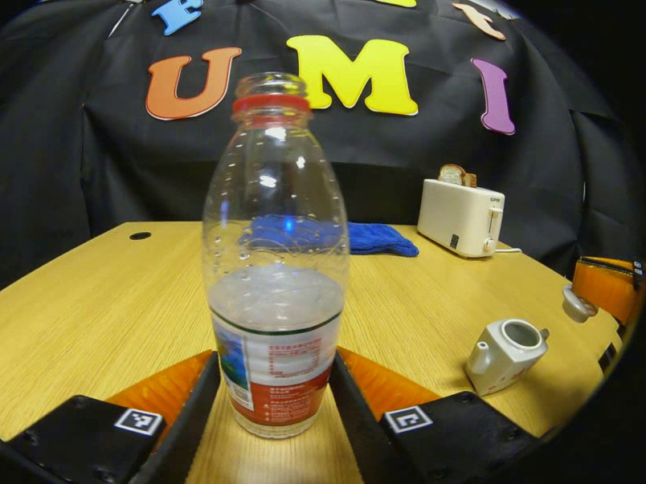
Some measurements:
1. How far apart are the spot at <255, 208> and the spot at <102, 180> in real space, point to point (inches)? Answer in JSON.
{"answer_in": 32.4}
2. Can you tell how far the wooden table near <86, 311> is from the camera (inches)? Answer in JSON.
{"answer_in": 7.7}
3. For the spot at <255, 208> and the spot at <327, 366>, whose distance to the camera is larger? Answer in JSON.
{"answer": "spot at <327, 366>"}
